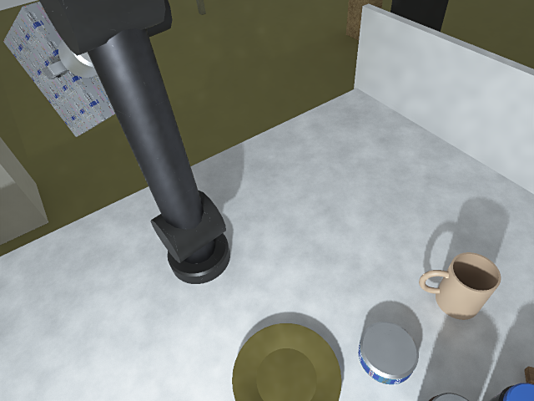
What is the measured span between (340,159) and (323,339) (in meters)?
0.443

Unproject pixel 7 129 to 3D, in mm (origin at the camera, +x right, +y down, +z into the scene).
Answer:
(-1514, -412, 2176)

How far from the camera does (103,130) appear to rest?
2.095 metres

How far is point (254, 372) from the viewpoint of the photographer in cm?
57.5

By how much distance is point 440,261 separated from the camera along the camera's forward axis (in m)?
0.684

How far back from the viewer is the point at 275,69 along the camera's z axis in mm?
2394

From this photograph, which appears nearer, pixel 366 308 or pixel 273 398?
pixel 273 398

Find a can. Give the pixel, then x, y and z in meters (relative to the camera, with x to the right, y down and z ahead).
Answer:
(388, 352), at (0.179, 0.225, 0.550)

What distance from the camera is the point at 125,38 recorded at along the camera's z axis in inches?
15.06

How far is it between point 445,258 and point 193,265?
0.464m

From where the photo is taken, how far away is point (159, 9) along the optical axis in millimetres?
384

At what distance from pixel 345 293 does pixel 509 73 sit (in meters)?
0.516

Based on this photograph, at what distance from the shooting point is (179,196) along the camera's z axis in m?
0.554

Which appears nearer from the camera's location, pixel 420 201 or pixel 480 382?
pixel 480 382

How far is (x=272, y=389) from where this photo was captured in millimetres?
558

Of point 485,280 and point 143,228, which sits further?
point 143,228

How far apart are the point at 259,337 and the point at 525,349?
40.9cm

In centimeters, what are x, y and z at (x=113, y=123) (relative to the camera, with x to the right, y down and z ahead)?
(-87.9, -44.3, 213.6)
